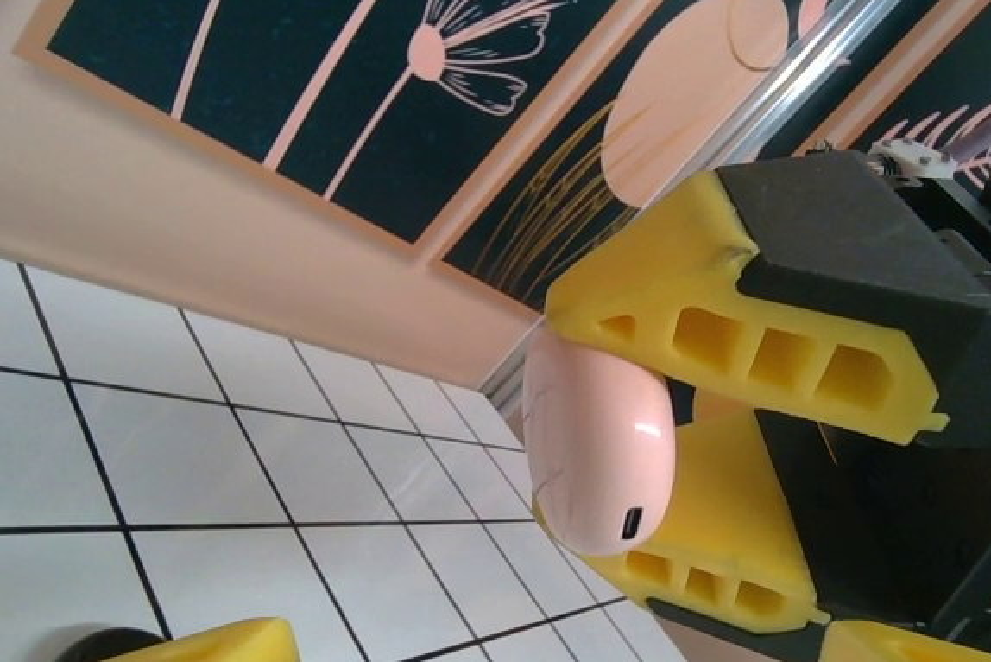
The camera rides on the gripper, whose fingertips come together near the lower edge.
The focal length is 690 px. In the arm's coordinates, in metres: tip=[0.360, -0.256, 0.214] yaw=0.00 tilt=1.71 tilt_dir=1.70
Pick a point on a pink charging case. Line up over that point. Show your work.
Pink charging case: pixel (596, 438)
Spot straight below the gripper: below the picture
Error right in the picture ≈ -0.010 m
Error up in the picture ≈ 0.028 m
Picture right, in the arm's axes = (cos(yaw), sin(yaw)) = (cos(0.00), sin(0.00)) = (1.000, 0.000)
Picture up, in the arm's axes = (-sin(yaw), cos(yaw)) = (0.000, 1.000)
Move = error right × picture right + error up × picture up = -0.010 × (1.000, 0.000) + 0.028 × (0.000, 1.000) = (-0.010, 0.028) m
Target = tip + move = (0.360, -0.256) + (-0.010, 0.028) = (0.350, -0.228) m
Length of the move = √((-0.010)² + 0.028²) = 0.030 m
Lined up already (within 0.02 m)? 0.030 ≥ 0.02, so no
